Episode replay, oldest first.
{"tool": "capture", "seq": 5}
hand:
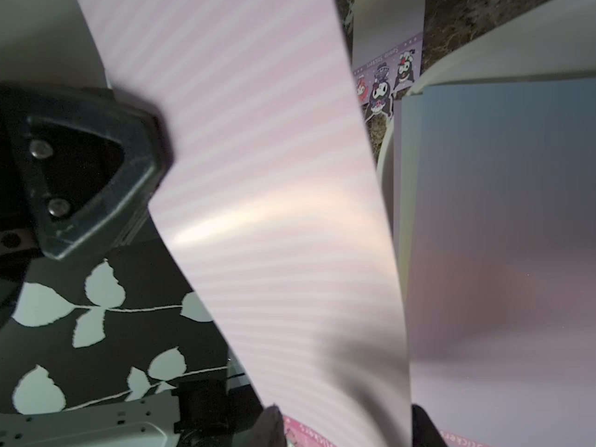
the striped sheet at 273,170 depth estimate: 75 mm.
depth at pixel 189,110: 85 mm.
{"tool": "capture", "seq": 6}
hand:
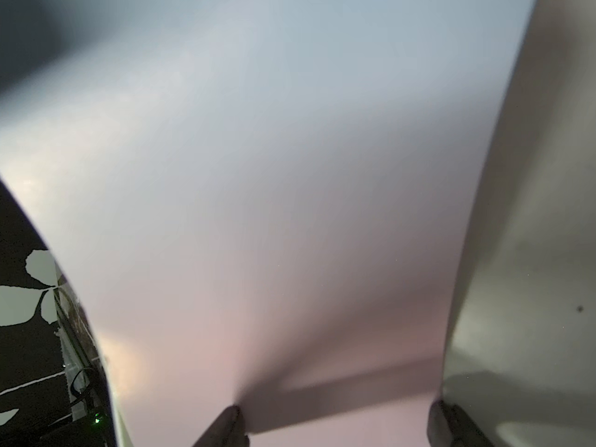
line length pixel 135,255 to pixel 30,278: 689 mm.
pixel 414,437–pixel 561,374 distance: 49 mm.
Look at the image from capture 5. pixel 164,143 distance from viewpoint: 89 mm.
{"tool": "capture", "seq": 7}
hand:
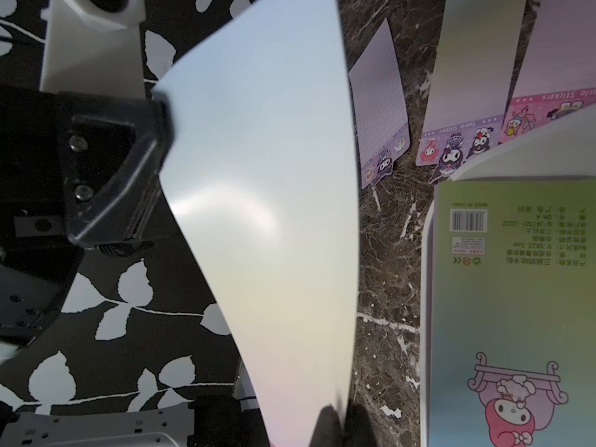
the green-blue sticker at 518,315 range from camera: 171 mm.
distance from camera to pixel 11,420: 389 mm.
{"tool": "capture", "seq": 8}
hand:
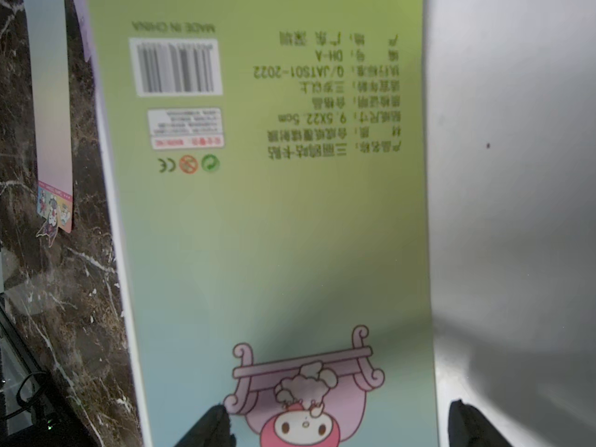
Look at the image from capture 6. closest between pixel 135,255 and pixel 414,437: Pixel 135,255.
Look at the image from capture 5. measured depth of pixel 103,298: 697 mm.
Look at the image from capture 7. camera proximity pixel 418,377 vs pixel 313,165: Pixel 313,165.
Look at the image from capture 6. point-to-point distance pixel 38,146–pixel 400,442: 118 mm.
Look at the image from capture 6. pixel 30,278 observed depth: 608 mm.
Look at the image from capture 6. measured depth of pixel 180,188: 65 mm.
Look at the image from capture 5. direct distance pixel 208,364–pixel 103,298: 276 mm.
